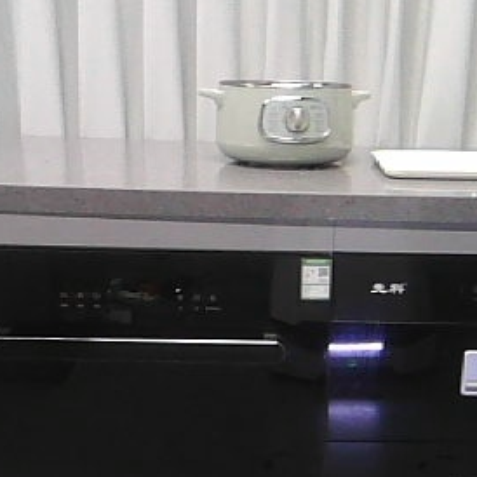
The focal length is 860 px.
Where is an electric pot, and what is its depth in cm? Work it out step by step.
Pixel: (272, 122)
Opposite edges: (284, 80), (284, 164)
Apparent span = 164 − 80 = 84 px
True span ≈ 13.6 cm
Distance from the camera = focal length × true span / apparent span = 860 × 13.6 / 84 = 139.2 cm
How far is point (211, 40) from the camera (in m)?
1.783
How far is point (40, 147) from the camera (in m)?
1.661
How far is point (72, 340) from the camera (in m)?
1.306
